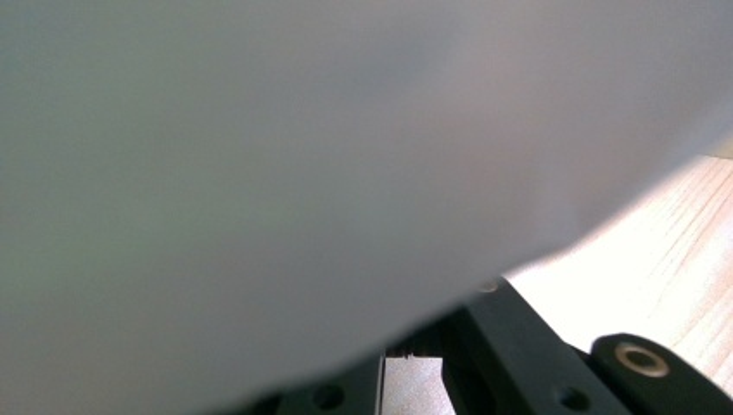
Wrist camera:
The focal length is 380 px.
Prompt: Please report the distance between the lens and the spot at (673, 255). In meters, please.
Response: 0.146

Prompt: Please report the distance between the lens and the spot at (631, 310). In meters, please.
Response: 0.129

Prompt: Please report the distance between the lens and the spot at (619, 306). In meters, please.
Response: 0.129

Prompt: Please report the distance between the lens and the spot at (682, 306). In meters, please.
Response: 0.134

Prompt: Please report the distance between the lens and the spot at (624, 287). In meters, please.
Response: 0.134

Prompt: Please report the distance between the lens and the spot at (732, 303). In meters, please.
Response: 0.139

